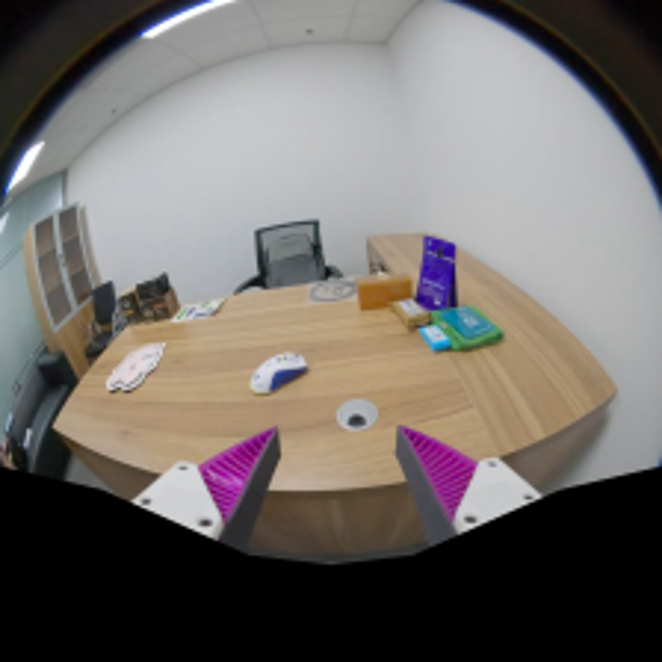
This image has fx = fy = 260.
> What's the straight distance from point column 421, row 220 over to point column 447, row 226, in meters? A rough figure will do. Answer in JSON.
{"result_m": 0.5}
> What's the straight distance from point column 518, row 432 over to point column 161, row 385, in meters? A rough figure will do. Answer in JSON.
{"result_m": 0.7}
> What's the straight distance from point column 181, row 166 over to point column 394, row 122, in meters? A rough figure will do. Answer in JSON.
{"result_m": 1.7}
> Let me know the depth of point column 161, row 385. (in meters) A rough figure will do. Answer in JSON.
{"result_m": 0.5}
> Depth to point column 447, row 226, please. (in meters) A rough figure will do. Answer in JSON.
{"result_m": 1.3}
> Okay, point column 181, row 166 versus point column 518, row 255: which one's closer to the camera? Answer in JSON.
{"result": "point column 518, row 255"}
